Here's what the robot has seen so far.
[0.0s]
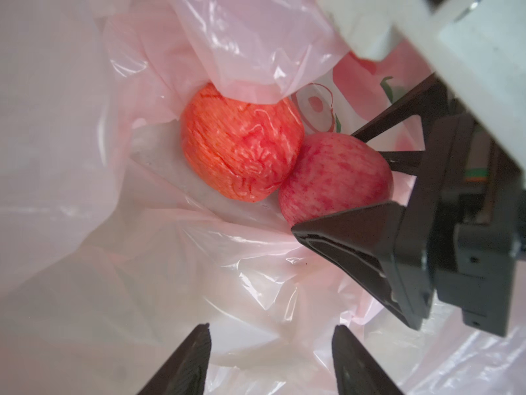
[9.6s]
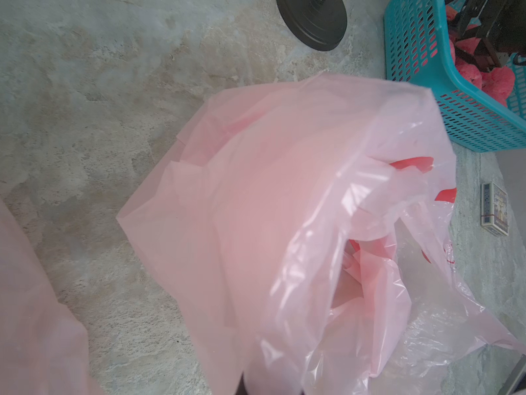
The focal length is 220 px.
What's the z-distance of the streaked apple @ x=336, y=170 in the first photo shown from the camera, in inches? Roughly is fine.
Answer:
5 in
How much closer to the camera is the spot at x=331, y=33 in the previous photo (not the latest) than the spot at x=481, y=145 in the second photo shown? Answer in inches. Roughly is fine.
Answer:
13 in
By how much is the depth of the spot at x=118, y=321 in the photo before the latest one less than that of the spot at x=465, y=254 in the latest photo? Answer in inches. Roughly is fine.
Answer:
9 in
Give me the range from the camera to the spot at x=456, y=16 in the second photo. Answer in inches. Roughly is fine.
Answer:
13 in
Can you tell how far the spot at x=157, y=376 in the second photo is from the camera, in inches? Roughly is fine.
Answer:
7 in
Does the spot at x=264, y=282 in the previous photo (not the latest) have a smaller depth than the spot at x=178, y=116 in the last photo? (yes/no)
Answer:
Yes
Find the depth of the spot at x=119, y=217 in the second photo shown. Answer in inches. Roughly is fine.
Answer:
7 in
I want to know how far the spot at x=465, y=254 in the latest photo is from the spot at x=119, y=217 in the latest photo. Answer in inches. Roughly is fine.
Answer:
20 in
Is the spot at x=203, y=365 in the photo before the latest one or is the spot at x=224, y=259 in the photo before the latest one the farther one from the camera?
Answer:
The spot at x=224, y=259 in the photo before the latest one
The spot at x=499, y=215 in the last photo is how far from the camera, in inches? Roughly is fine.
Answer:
16 in
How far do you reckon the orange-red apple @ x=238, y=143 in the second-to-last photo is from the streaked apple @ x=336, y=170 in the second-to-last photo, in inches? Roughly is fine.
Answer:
2 in
